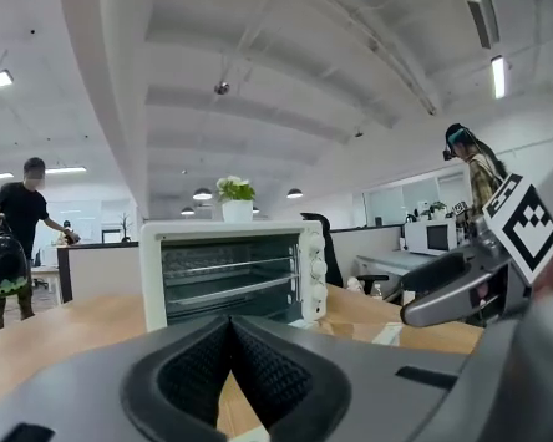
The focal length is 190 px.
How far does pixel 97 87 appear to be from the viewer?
768 millimetres

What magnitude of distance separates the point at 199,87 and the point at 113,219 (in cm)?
400.7

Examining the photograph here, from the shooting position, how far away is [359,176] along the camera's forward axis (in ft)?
17.400

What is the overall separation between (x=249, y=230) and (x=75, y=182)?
5.892 metres

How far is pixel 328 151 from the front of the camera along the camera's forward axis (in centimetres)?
587.9

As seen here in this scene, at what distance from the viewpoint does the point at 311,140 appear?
17.081 feet

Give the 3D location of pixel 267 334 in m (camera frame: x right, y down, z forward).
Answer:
(-0.003, 0.057, 0.086)

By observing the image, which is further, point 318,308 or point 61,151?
point 61,151

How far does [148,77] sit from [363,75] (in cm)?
358.8

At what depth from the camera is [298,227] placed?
0.437m

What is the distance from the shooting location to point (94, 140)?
2870mm

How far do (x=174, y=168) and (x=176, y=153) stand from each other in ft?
3.412

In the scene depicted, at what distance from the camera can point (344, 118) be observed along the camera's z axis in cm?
433.7

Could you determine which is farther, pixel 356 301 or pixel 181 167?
pixel 181 167

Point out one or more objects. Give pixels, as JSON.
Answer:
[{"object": "oven", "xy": [229, 272]}]

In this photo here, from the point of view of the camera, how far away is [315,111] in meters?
3.971

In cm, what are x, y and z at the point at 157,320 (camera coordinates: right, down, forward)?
(-17.0, 15.2, 22.0)

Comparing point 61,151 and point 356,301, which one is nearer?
point 356,301
